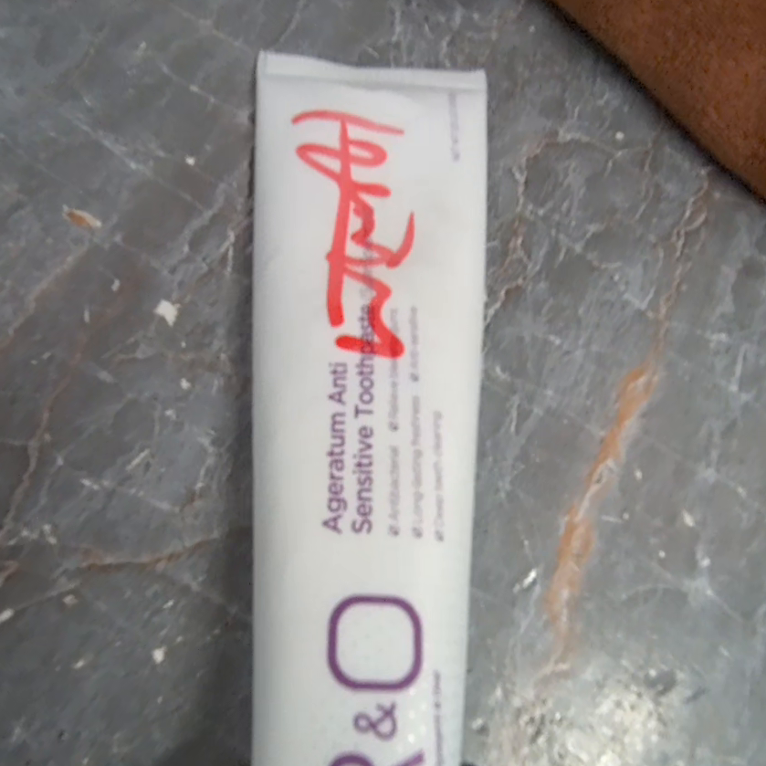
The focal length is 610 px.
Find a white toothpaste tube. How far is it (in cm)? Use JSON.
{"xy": [369, 138], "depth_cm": 12.3}
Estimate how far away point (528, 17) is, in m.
0.141
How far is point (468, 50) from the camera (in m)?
0.137
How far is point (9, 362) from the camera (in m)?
0.110
